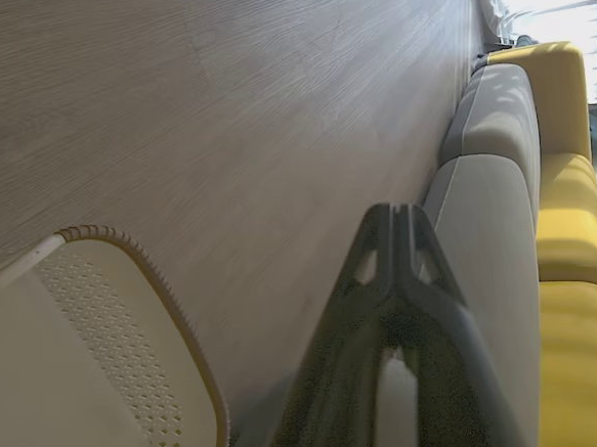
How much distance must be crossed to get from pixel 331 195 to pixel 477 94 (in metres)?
1.51

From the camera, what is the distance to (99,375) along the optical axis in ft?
1.79

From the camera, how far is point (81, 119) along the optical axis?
60.4 cm

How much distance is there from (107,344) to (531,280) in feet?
4.03

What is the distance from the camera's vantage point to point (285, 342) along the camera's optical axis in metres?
0.94

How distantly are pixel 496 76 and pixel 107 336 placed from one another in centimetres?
245.0

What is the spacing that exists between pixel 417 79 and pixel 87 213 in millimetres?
1483

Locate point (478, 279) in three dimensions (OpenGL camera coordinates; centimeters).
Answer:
(44.1, -14.4, -120.2)

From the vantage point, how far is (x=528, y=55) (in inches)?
105.99

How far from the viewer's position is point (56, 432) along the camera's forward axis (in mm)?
514

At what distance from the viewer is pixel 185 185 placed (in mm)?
740

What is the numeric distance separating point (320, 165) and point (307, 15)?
1.090ft

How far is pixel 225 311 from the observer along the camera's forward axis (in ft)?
2.65

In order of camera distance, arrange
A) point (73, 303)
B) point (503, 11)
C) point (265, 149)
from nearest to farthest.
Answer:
1. point (73, 303)
2. point (265, 149)
3. point (503, 11)

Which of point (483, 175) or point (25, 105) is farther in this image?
point (483, 175)

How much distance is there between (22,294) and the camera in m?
0.48

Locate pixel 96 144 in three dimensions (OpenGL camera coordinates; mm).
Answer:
(-227, 93, -622)

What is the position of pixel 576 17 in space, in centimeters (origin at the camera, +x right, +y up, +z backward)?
(206.7, 155.0, -329.3)

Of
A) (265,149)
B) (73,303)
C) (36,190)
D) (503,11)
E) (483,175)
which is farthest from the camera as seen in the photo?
(503,11)

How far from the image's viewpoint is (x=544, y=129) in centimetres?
277.1

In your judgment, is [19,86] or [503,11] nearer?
[19,86]

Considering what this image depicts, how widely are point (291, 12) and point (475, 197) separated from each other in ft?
2.82
